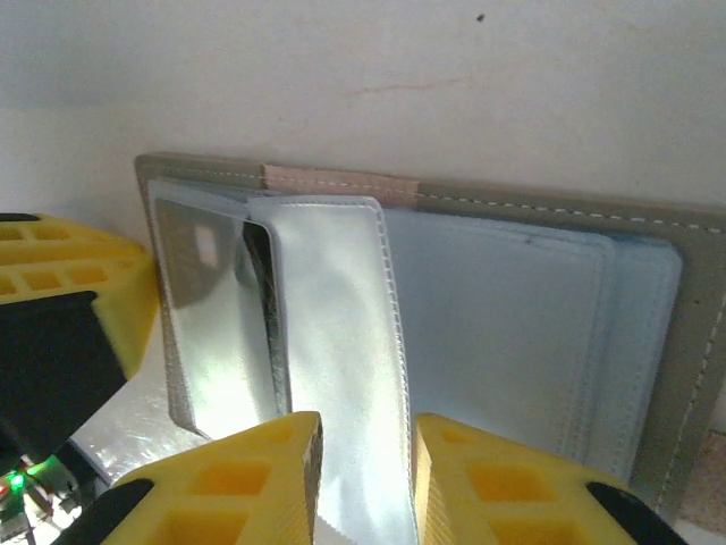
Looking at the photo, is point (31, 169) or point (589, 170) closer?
point (589, 170)

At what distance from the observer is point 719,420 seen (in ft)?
0.263

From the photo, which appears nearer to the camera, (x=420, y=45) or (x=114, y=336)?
(x=420, y=45)

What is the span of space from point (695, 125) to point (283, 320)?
101 millimetres

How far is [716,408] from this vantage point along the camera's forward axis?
80 millimetres

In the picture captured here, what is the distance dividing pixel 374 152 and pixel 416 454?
0.065 metres

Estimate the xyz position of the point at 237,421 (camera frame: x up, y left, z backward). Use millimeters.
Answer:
(-53, 44, -158)

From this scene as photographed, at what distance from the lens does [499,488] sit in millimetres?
72

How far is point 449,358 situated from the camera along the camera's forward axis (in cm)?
10.5

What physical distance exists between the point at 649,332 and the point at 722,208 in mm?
24

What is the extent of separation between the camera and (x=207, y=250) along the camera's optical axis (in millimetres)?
137

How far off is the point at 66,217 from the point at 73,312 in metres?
0.089

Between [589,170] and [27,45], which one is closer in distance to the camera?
[589,170]

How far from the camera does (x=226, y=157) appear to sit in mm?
127

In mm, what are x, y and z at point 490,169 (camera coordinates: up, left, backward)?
(21, -26, -89)

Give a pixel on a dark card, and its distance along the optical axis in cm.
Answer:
[263,270], 12.4 cm

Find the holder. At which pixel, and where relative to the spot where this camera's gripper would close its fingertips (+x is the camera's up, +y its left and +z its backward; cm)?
(545, 200), offset (4.7, -3.4, 0.9)

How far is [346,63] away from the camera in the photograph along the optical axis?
0.098m

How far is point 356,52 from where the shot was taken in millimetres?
96
